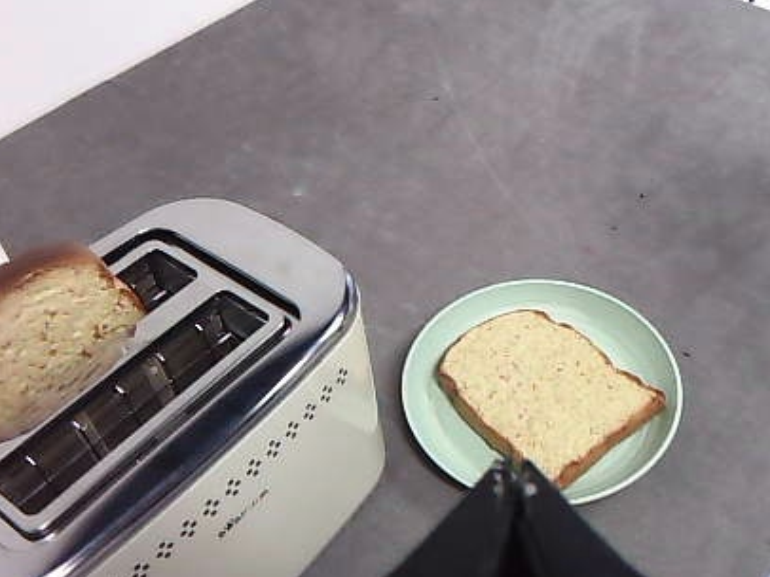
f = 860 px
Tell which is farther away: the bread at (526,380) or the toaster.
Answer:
The bread.
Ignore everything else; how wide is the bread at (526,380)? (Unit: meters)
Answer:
Around 0.146 meters.
